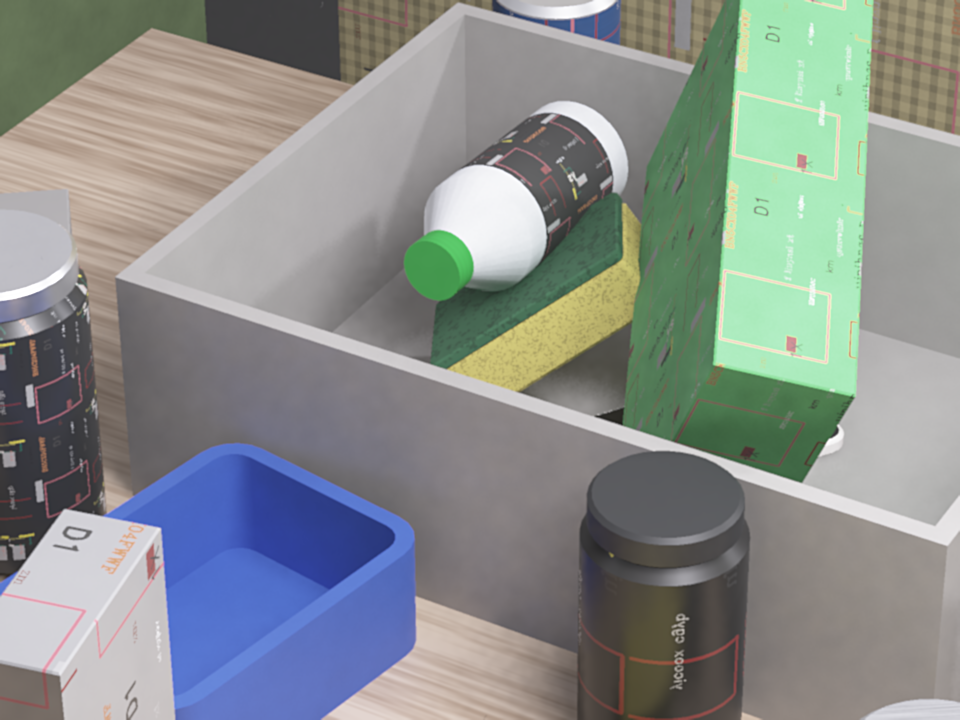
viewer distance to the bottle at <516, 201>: 1.5 meters
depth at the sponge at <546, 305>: 1.5 meters
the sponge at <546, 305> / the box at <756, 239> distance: 0.2 meters
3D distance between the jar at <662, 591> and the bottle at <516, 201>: 0.3 meters
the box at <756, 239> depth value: 1.4 meters
